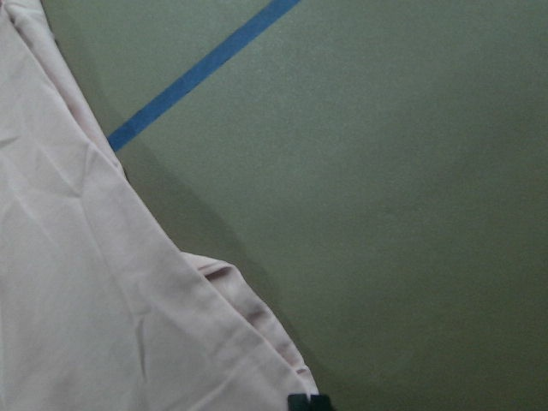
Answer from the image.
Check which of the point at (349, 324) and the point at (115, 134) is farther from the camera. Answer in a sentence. The point at (115, 134) is the farther one.
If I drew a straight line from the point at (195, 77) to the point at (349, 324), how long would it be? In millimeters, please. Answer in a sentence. I'd say 137mm.
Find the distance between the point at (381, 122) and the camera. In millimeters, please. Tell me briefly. Roughly 175mm.
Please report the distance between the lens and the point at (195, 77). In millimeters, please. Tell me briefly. Around 197mm.
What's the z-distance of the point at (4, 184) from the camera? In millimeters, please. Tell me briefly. 203mm, roughly.
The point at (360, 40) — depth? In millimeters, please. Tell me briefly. About 184mm.
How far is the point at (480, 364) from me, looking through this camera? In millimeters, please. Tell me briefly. About 150mm.
